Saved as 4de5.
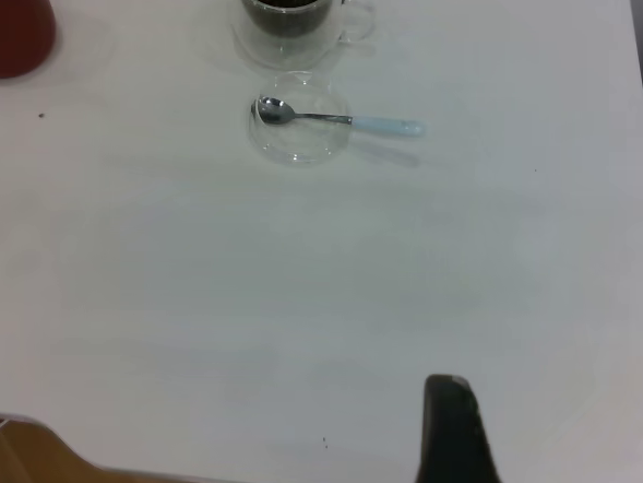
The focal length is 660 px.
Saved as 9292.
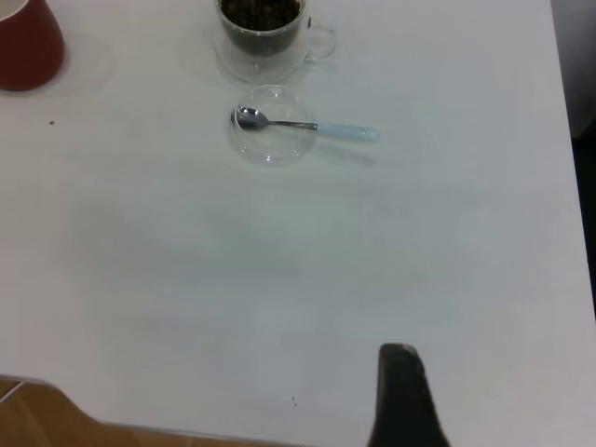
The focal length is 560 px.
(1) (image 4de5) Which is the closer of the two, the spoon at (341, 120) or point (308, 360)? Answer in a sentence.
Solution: Point (308, 360) is nearer the lens.
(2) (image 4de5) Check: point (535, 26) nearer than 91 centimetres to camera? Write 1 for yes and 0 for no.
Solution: 1
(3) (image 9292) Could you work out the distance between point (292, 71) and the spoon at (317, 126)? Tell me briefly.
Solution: approx 7.3 centimetres
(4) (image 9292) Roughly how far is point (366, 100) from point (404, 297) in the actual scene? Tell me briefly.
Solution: Around 21.5 centimetres.
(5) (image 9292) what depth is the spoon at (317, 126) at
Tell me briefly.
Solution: About 56.6 centimetres from the camera.
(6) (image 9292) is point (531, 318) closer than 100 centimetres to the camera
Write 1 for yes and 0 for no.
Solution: 1
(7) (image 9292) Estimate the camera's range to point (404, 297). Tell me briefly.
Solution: 49.2 centimetres or so.
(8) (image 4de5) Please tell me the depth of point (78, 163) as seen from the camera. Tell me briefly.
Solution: Close to 53.4 centimetres.
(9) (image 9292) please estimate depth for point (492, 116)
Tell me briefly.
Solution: Estimated at 58.4 centimetres.
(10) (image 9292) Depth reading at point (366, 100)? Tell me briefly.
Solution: 58.5 centimetres from the camera.
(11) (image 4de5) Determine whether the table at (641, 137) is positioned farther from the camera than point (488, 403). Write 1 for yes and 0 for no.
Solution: 1
